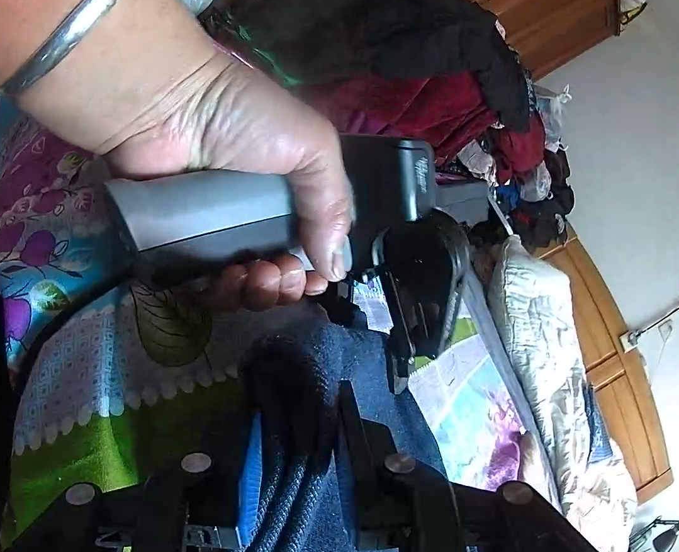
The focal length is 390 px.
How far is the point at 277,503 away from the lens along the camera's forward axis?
10.1 centimetres

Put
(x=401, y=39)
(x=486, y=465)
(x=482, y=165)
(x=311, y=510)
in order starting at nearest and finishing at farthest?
(x=311, y=510)
(x=486, y=465)
(x=401, y=39)
(x=482, y=165)

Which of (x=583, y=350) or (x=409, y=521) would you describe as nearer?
(x=409, y=521)

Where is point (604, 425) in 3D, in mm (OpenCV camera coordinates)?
(1041, 552, 1156)

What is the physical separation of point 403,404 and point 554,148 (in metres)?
1.855

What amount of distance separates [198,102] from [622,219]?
2105 millimetres

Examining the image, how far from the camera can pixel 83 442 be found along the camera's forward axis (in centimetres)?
9.0

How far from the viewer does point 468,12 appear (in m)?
0.958

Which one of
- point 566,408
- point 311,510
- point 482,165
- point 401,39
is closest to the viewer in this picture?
point 311,510

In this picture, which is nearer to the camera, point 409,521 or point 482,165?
point 409,521

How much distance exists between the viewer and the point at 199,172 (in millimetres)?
102

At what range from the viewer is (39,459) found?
83 millimetres

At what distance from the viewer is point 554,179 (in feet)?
5.149

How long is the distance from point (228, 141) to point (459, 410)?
37.7 centimetres

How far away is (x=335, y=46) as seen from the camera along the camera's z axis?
0.867 metres

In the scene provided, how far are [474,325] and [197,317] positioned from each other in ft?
2.470

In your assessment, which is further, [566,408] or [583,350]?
[583,350]

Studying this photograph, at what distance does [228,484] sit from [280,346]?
0.187ft

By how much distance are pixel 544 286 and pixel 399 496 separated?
145.9cm

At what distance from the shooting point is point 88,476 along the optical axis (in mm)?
84

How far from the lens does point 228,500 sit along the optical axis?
6.6 centimetres

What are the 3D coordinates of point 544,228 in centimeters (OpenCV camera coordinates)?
(94.4, -22.5, 159.9)

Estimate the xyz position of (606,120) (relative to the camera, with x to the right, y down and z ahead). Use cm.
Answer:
(150.3, -86.9, 165.0)
